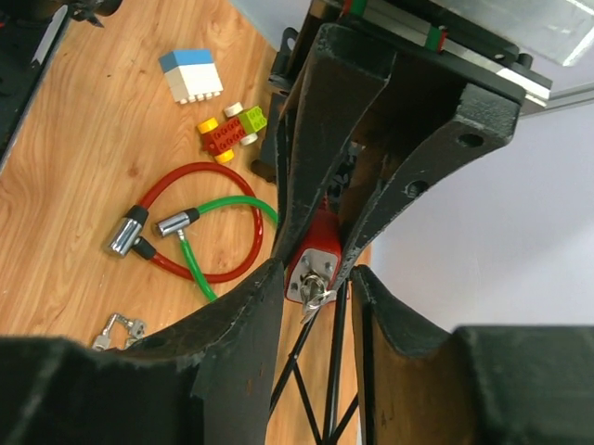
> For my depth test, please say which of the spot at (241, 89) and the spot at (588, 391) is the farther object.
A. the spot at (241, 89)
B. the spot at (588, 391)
A. the spot at (241, 89)
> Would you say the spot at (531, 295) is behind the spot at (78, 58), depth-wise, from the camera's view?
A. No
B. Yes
B. Yes
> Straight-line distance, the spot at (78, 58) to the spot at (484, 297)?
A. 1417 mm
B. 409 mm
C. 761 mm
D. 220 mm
C. 761 mm
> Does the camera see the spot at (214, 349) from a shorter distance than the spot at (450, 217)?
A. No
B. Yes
B. Yes
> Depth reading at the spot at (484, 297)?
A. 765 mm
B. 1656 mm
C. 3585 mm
A. 765 mm
